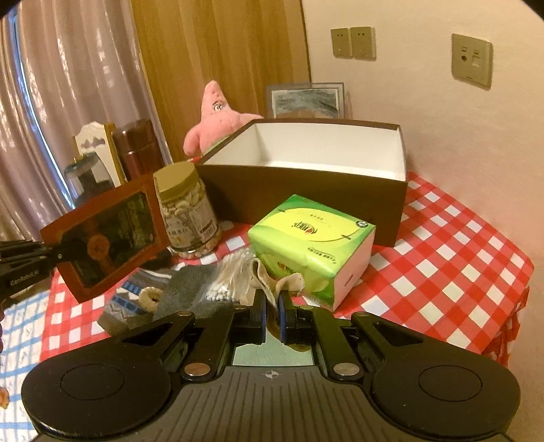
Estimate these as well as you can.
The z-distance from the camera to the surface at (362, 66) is 51.1 cm.
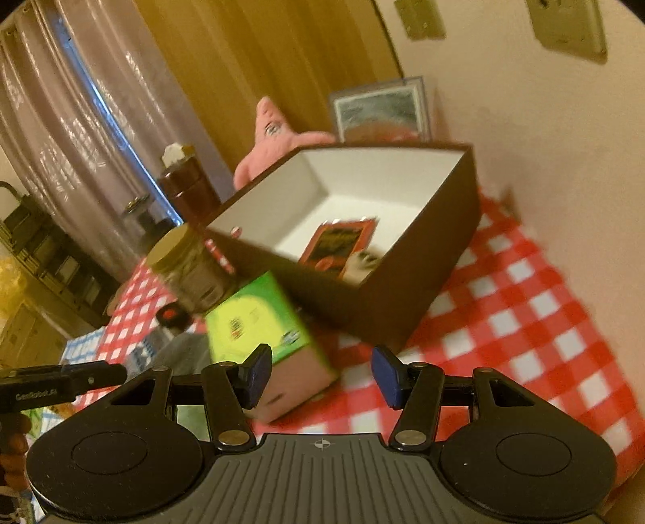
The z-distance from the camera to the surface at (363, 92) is 51.8 cm.
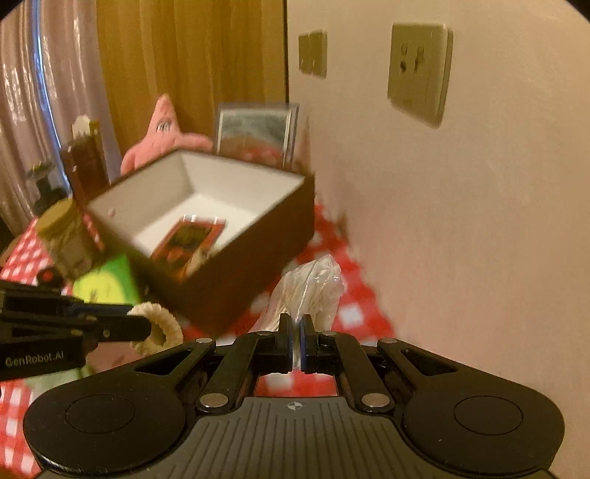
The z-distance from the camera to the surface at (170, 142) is 56.0 cm.
